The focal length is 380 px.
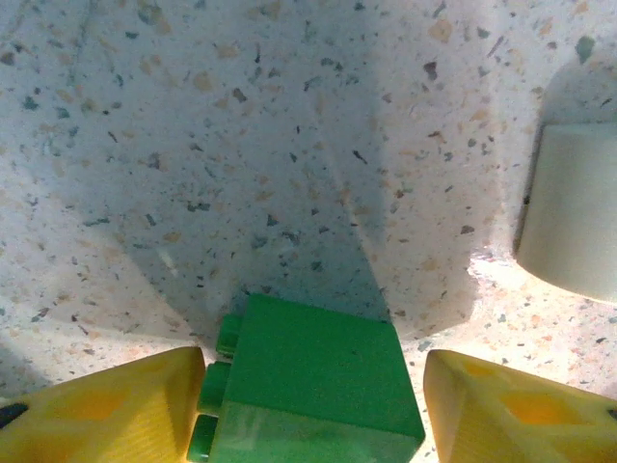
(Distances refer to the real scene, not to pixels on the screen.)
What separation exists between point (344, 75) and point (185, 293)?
2.46 inches

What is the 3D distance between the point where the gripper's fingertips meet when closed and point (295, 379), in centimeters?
1.9

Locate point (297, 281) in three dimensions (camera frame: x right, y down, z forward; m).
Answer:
(-0.003, 0.012, 0.091)

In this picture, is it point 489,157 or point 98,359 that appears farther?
point 98,359

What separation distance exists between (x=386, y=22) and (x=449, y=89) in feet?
0.057

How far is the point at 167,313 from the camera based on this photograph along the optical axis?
96mm

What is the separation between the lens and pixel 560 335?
98 mm

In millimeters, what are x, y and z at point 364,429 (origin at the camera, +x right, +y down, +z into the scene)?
(11, 37, 70)

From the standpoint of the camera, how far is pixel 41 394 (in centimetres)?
6.6

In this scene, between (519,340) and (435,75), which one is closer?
(435,75)

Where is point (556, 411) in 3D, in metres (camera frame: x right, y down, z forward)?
(0.044, 0.032, 0.066)

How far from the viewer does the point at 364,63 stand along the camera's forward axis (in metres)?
0.069

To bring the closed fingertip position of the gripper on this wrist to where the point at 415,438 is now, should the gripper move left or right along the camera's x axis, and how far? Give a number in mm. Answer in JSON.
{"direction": "right", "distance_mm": 19}

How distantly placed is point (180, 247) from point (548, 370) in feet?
0.341

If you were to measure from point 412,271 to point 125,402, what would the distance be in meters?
0.065

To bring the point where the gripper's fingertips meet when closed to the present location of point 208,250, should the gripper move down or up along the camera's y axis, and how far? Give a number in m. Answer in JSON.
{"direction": "up", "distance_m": 0.030}

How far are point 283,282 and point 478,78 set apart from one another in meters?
0.060

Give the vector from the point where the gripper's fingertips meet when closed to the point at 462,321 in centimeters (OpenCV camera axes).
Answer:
(3.8, -1.1, 0.3)

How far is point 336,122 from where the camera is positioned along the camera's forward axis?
2.92 inches

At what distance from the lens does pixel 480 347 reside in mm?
100

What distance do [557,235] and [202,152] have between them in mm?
74

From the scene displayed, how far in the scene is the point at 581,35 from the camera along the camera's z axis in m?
0.067

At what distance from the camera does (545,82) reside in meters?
0.071

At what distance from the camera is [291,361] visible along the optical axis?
0.078 metres

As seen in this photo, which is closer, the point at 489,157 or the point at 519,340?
the point at 489,157
